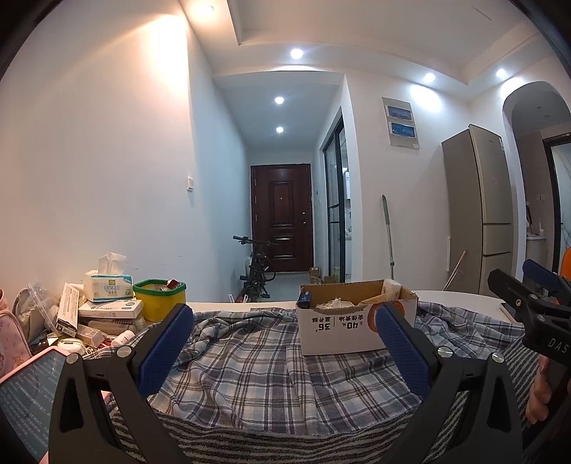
(1) How far is the white table at <460, 298> from where the picture was taken?
Solution: ~0.51 m.
(2) Along the viewing direction, how far away is the point at <246, 272>?
Solution: ~3.29 m.
(3) Quick one: depth of the open cardboard box at <352, 321>?
Solution: ~0.33 m.
(4) Find the distance between the open cardboard box at <352, 321> and the blue plaid shirt at <249, 361>.
Solution: ~0.19 m.
(5) How much more remote from the camera is the point at <437, 82> than the blue plaid shirt at <249, 361>?
Solution: ~1.10 m.
(6) Which is closer to the camera if you compare the point at <274, 321> and the point at <294, 126>?
Solution: The point at <274, 321>.
